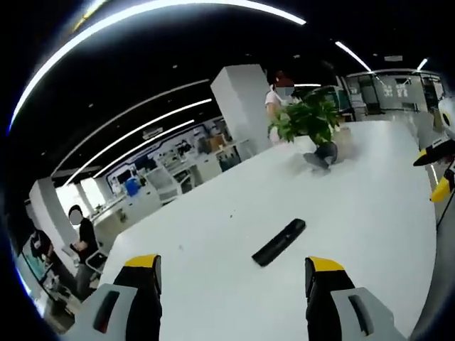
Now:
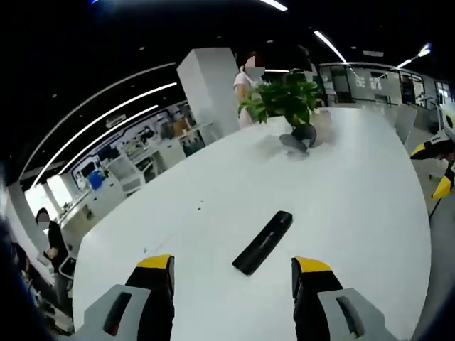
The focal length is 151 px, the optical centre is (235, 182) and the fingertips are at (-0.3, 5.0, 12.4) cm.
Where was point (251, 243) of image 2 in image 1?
[269, 242]
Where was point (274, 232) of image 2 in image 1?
[290, 235]
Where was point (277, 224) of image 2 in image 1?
[293, 229]
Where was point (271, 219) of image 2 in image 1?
[288, 225]
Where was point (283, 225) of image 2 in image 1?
[297, 230]
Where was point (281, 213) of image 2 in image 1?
[297, 220]
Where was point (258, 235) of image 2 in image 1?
[275, 237]
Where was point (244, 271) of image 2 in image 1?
[262, 263]
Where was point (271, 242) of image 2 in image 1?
[286, 242]
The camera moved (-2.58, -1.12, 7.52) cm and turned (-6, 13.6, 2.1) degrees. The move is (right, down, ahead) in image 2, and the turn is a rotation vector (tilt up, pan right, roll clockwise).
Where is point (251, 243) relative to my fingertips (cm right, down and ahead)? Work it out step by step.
Same point in image 1: (269, 242)
Lens distortion: too large to triangulate
Depth ≈ 26.0 cm
Right of the camera ≈ 3.0 cm
Down from the camera ≈ 11.2 cm
From the fingertips = (right, down, depth) - fingertips = (3.0, 11.2, 26.0) - (-0.3, 5.0, 12.4) = (3.3, 6.2, 13.6) cm
Between the fingers? no
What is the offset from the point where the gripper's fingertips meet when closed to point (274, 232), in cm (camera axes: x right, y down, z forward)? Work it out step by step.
Same point in image 1: (290, 235)
Lens distortion: too large to triangulate
Depth ≈ 26.4 cm
Right of the camera ≈ 7.4 cm
Down from the camera ≈ 9.3 cm
From the fingertips = (right, down, depth) - fingertips = (7.4, 9.3, 26.4) - (-0.3, 5.0, 12.4) = (7.7, 4.3, 14.0) cm
Between the fingers? no
